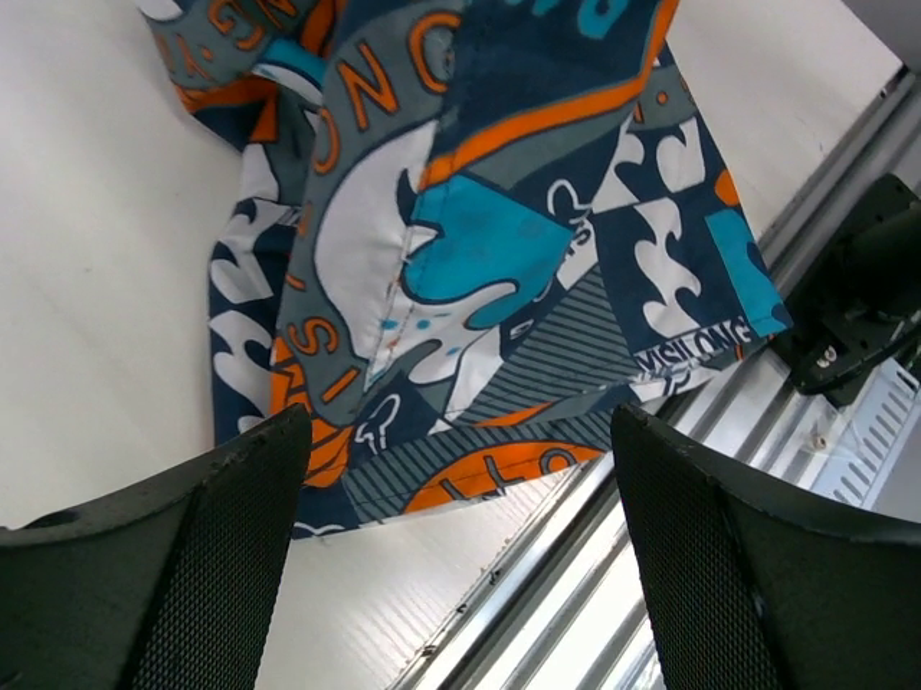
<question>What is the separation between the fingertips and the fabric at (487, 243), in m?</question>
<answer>0.08</answer>
